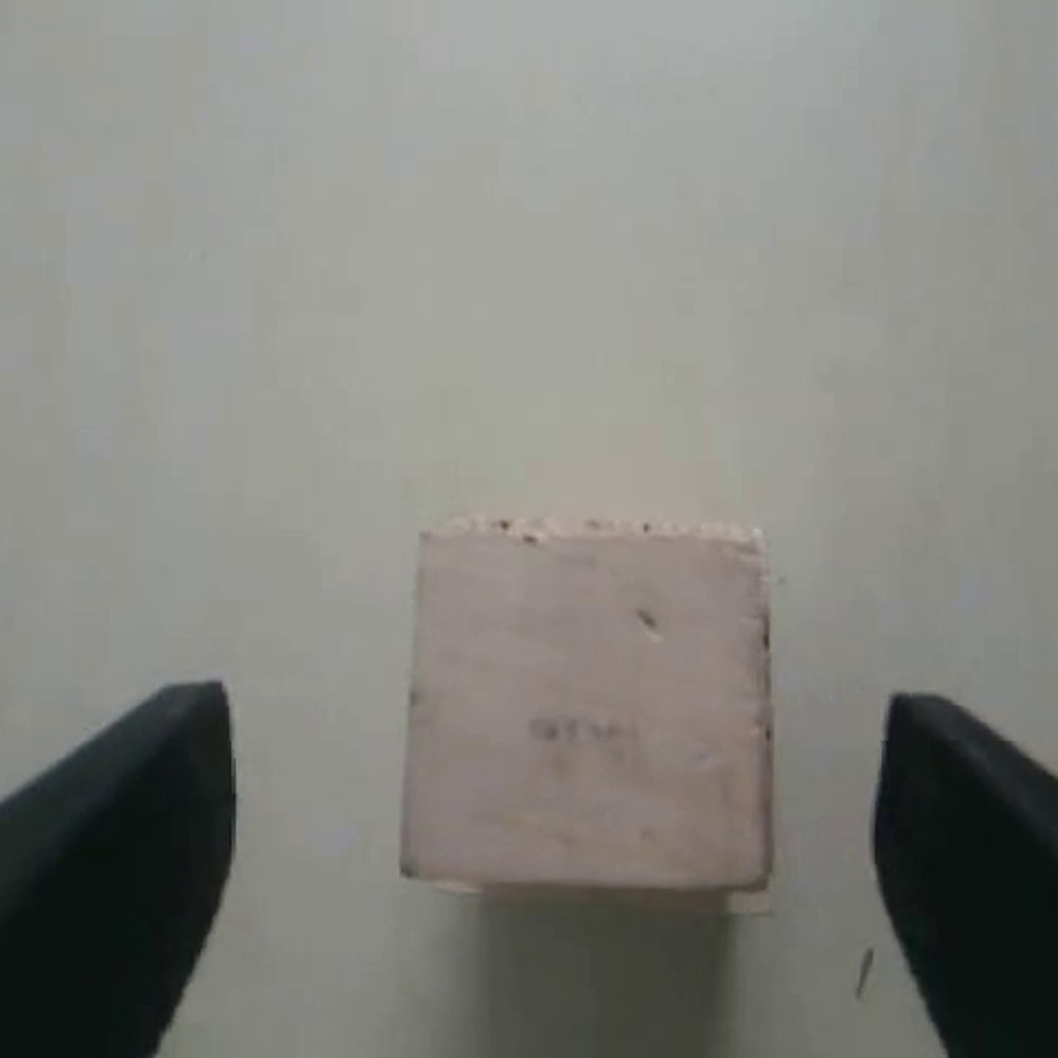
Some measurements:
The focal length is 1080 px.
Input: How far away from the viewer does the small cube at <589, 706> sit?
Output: 12.3 cm.
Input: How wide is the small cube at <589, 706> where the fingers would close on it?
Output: 4.1 cm.
